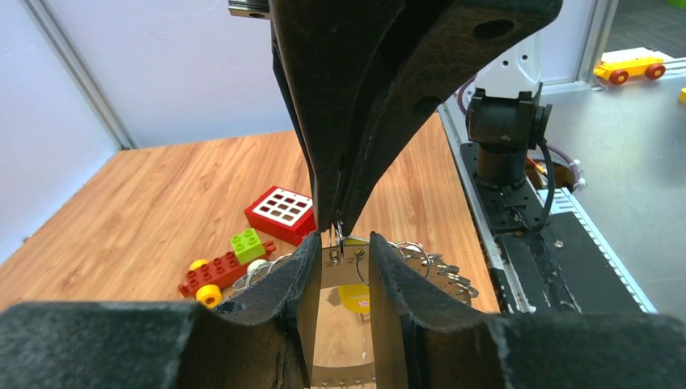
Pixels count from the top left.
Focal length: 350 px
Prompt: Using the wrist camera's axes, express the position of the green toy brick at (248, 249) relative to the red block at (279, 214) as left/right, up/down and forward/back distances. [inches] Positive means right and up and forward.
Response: -1.0, -1.5, -2.3

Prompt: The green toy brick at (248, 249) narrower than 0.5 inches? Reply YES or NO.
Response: NO

